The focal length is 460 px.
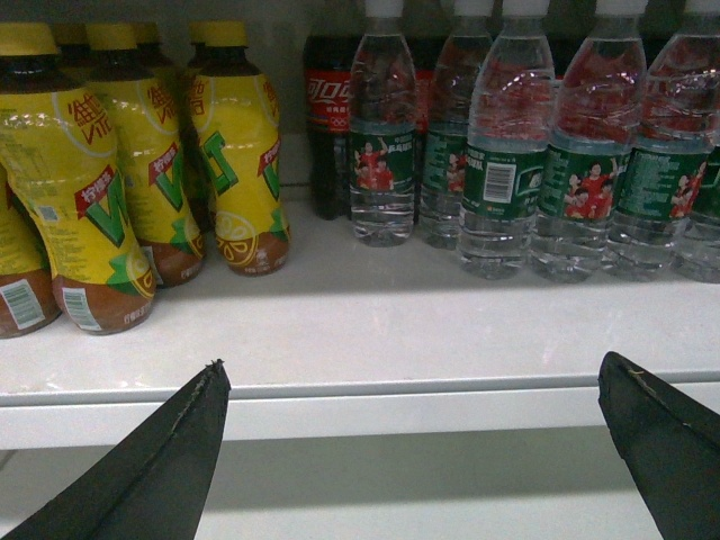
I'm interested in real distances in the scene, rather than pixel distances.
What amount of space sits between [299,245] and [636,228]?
0.310m

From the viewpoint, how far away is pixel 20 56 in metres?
0.252

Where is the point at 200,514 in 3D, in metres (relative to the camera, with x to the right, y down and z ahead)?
(-0.033, 0.046, 0.088)

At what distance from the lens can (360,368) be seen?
308 mm

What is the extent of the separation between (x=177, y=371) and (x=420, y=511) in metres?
0.315

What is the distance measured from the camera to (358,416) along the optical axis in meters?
0.293

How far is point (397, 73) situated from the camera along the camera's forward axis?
0.386 metres

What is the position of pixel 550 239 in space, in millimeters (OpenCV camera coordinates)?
(153, -36, 386)

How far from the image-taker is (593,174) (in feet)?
1.130

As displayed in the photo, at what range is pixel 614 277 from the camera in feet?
1.337

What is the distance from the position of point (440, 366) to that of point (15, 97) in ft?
0.986

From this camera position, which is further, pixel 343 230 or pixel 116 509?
pixel 343 230

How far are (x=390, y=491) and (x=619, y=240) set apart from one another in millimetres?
349

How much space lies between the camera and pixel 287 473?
512 millimetres

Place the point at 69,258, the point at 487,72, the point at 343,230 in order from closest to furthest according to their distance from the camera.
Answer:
the point at 69,258 → the point at 487,72 → the point at 343,230

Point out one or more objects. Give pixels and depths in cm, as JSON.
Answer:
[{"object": "white shelf", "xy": [339, 327], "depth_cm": 34.8}]

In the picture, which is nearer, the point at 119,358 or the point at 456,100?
the point at 119,358

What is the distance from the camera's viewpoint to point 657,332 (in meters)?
0.340
